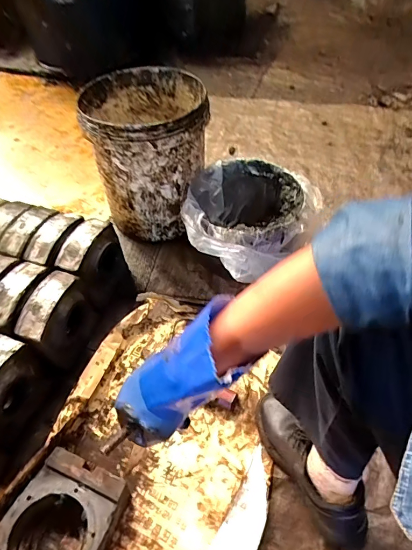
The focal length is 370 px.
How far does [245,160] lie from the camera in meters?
0.953

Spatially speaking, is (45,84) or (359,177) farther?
(45,84)

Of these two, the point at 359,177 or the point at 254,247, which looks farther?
the point at 359,177

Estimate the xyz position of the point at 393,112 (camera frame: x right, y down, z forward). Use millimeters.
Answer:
(595, -514, 1182)

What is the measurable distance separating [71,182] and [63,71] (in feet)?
2.065

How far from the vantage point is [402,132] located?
1.136m

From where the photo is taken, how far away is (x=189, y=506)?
0.654m

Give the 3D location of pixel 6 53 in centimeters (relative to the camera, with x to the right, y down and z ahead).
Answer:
(-83.3, -92.5, 155.7)

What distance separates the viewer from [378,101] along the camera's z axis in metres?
1.231

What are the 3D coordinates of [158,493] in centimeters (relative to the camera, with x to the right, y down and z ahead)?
(-8.5, 39.2, 66.8)

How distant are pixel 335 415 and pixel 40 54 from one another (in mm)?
1684

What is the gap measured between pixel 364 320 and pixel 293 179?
0.675 meters

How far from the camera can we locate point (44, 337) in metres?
0.702

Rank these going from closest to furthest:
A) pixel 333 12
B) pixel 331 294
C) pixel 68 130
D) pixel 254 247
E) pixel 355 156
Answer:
pixel 331 294, pixel 254 247, pixel 355 156, pixel 68 130, pixel 333 12

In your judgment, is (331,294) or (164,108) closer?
(331,294)

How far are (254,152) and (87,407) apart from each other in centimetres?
90.5

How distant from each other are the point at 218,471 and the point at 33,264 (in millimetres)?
553

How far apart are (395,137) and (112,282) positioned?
3.094ft

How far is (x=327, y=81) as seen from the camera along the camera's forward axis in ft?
4.333

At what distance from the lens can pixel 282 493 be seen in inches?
26.35

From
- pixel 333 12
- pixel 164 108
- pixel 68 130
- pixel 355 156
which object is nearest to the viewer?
pixel 164 108

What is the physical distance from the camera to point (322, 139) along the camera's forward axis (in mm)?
1192

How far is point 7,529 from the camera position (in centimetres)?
57.6
